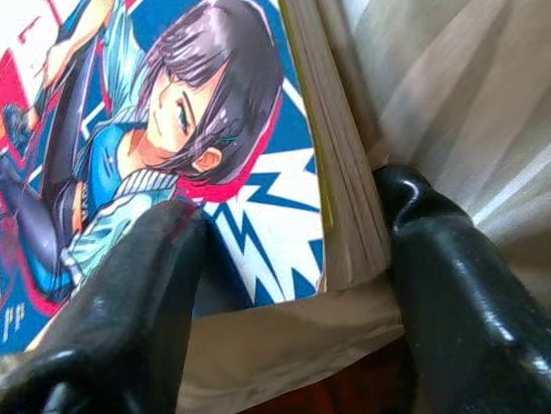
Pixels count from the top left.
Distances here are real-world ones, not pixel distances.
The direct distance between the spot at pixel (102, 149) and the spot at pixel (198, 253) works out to 3 inches.
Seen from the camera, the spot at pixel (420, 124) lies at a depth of 3 inches.
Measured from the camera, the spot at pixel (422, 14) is 3 inches away.
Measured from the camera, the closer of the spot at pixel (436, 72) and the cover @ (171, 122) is the spot at pixel (436, 72).
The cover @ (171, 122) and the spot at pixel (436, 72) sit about 3 inches from each other.
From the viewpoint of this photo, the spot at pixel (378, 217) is 3 inches away.
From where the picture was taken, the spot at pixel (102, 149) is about 5 inches away.
